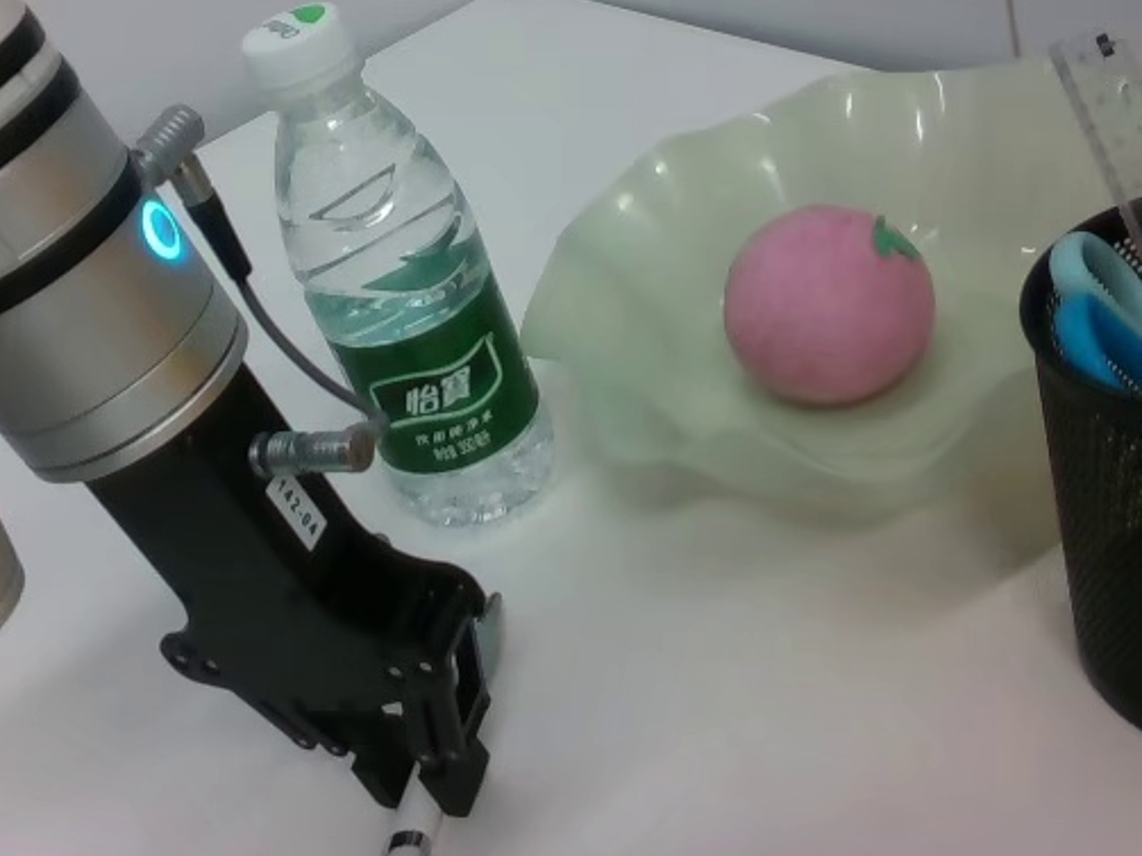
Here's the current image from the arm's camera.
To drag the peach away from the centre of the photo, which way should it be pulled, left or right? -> right
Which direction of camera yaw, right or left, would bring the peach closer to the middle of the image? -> right
